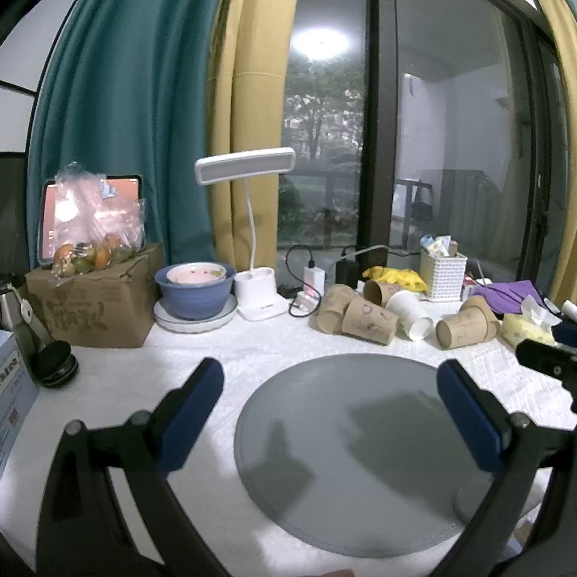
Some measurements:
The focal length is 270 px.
If the robot picked up the plate @ (178, 325) and set it down at the white basket @ (441, 275), would the object move farther from the camera or closer to the camera?
Options: farther | closer
farther
Which way must the brown paper cup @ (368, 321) move to reach the plate @ (178, 325), left or right?
Options: right | left
left
To get to the brown paper cup in this view, which way must the white desk lamp slide, left or right?
Options: right | left
right
Taking the white basket @ (441, 275) as the fixed target, in which direction, right or left, must the white desk lamp travel within the frame?
Options: right | left
right
Compared with 0.086 m, is the brown paper cup narrower?
Options: No | Yes
Yes
